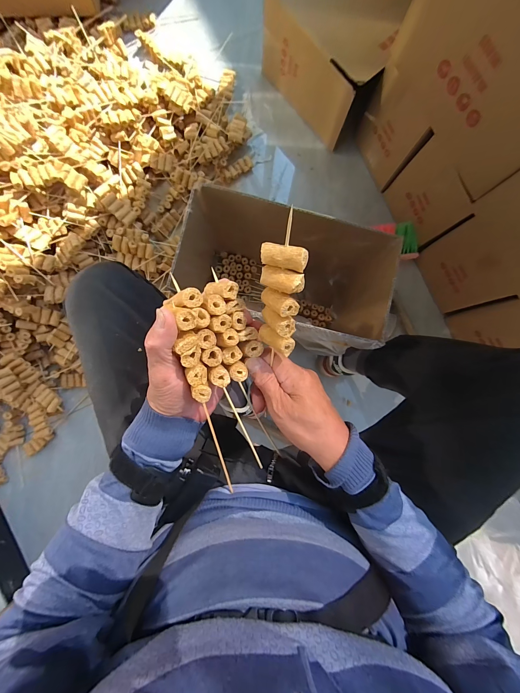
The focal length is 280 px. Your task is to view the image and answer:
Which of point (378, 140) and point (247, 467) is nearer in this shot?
point (247, 467)

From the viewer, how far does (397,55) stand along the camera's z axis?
57.3cm

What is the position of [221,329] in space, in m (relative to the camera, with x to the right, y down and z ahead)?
(-0.036, -0.016, 0.258)

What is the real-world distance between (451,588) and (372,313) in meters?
0.400

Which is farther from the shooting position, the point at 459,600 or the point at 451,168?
the point at 451,168

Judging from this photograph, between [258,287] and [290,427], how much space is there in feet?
1.764

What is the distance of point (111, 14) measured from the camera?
0.767 m

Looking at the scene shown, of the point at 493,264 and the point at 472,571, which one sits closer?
the point at 493,264

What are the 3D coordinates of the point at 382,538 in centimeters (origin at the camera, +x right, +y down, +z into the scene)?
(12.0, 18.7, 26.9)

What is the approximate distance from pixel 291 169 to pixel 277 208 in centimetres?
44.1

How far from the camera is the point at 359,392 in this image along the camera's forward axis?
0.795 meters

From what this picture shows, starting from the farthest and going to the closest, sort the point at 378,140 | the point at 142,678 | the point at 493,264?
the point at 378,140
the point at 493,264
the point at 142,678

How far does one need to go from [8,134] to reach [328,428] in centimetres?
83.9

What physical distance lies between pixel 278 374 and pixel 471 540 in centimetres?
87.5

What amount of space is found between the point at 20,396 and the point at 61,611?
0.616 metres

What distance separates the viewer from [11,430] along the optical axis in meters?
0.709

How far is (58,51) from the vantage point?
0.712 metres

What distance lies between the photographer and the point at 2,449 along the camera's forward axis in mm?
721

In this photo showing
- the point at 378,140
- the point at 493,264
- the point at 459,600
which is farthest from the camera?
the point at 378,140

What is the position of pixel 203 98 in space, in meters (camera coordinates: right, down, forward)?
(-0.153, -0.674, 0.748)

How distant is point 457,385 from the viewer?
389mm

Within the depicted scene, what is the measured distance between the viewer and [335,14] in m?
0.638

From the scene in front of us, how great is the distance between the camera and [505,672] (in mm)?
214
